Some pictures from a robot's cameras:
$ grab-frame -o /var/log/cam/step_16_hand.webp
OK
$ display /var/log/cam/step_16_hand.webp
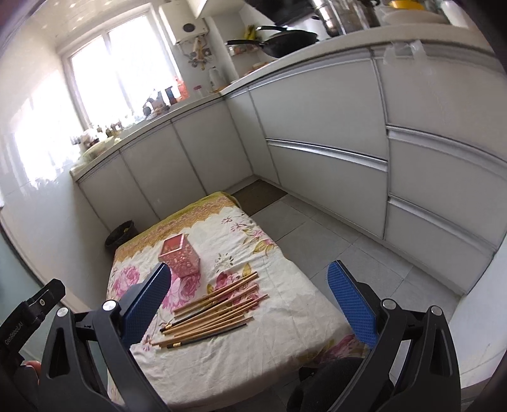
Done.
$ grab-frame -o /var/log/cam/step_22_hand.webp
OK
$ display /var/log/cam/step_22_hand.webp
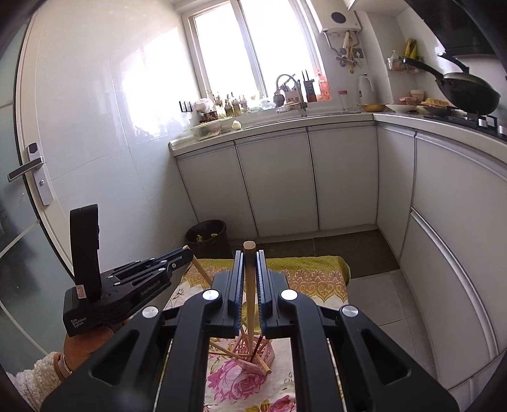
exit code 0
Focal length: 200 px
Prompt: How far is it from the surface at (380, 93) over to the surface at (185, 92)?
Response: 149.0 cm

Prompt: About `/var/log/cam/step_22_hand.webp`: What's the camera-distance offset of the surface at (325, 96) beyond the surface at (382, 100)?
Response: 25.4 cm

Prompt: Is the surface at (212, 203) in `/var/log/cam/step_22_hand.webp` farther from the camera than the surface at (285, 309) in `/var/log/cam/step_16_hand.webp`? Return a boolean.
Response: true

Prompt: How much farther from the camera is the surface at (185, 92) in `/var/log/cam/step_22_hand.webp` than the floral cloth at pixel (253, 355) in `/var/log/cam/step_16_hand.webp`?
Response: 100.3 cm

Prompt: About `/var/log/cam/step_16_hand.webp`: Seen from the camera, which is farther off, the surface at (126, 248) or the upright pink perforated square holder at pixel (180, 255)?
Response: the surface at (126, 248)

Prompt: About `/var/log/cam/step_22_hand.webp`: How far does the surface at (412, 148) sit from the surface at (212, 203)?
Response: 113.4 cm

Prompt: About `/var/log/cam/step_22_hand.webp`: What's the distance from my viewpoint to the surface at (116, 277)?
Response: 15.5 cm

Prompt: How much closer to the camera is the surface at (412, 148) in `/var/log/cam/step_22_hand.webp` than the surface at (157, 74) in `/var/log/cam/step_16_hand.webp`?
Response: 88.0 cm

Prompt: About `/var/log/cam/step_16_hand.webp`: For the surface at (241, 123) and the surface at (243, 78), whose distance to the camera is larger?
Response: the surface at (241, 123)

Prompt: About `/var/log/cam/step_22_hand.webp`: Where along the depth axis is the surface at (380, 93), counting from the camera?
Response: 100.1 cm

